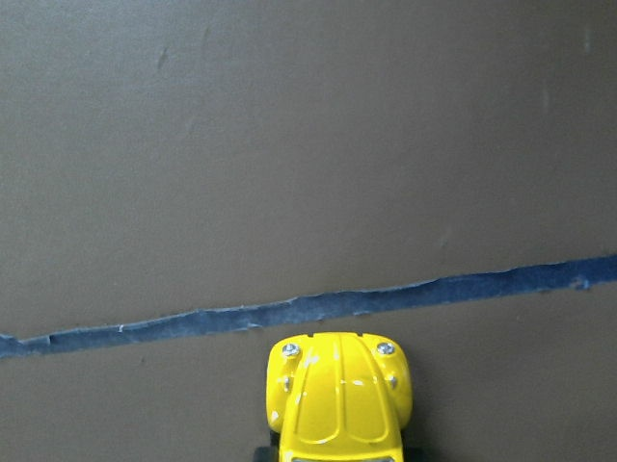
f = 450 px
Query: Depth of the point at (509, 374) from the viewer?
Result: Looks like 6.4 inches.
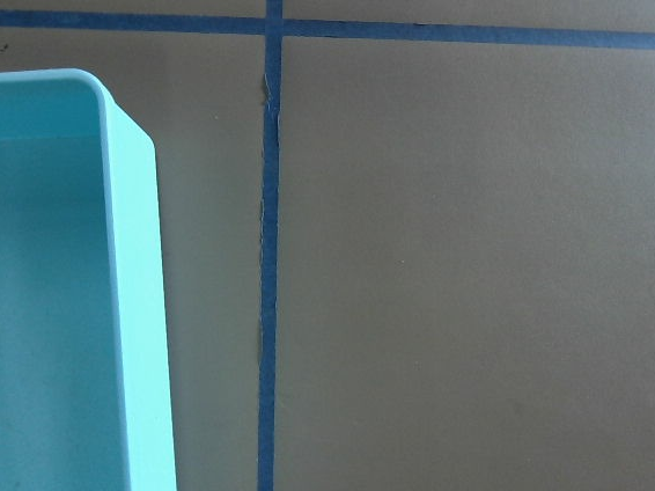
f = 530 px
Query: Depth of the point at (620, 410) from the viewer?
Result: Looks like 14.1 inches.
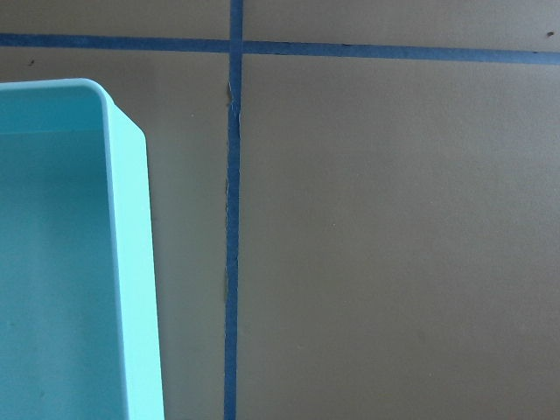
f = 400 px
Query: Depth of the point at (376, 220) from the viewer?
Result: Looks like 13.6 inches.
